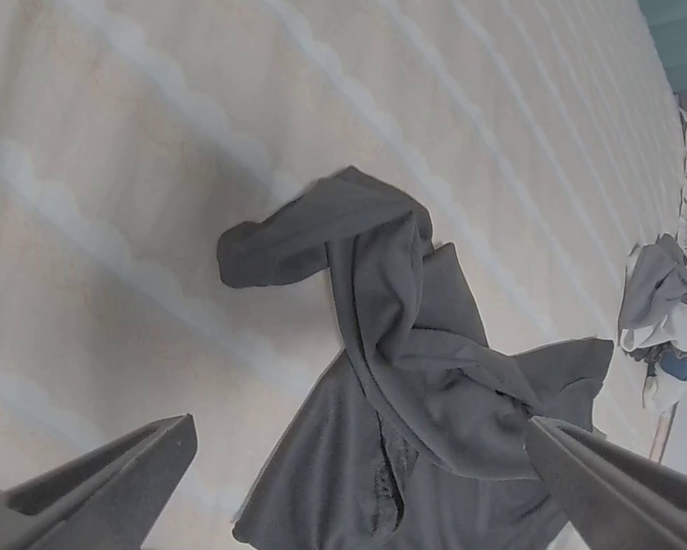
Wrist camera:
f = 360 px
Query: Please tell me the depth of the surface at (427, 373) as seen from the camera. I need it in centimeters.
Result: 22.8 centimeters
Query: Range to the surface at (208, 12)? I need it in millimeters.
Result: 149 millimeters
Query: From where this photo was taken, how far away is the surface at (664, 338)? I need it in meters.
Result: 0.450 meters
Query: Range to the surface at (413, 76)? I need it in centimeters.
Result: 22.2 centimeters
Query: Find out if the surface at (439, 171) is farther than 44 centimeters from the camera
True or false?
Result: false
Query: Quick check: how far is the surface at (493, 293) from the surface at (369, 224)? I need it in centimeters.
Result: 17.3 centimeters
